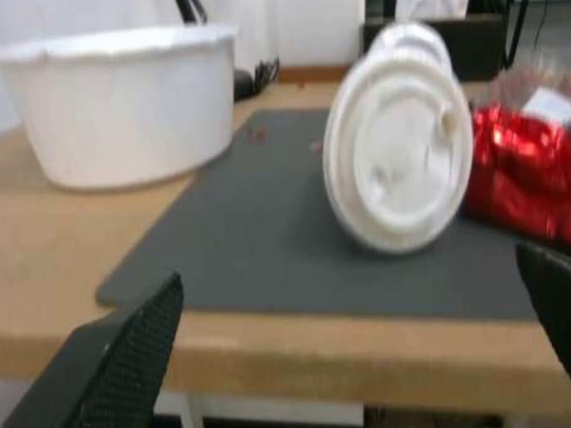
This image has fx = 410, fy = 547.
Query: What's the range from the camera to the white lid at (397, 150)? (Unit: cm) Answer in JSON.
Result: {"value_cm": 22.4}
Query: Please estimate how far the large white bowl at (122, 108) lies from the white lid at (397, 150). (Unit: cm) Answer in JSON.
Result: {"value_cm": 23.2}
Query: The white lid at (397, 150) — how wide is it in reality? (Unit: cm) Answer in JSON.
Result: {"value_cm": 8.7}
